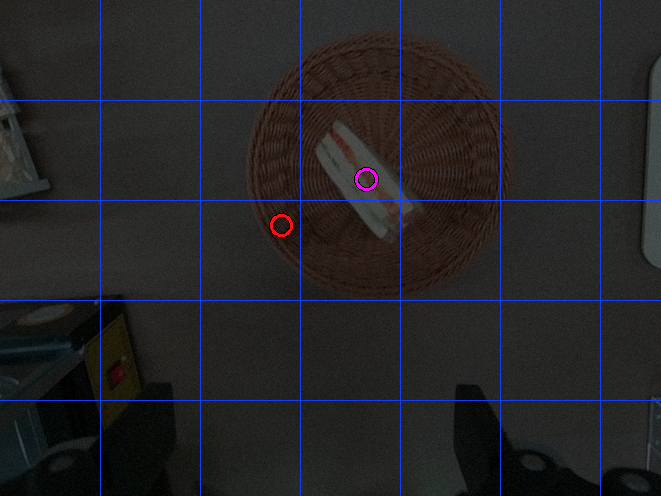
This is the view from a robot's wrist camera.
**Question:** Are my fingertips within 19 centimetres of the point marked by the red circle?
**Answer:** no

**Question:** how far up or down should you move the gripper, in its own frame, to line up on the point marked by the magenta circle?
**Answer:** 5.7 centimetres up

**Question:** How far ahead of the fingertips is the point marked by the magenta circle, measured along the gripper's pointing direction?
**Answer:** 33.8 centimetres

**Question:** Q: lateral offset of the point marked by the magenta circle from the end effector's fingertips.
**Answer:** 2.7 centimetres to the right

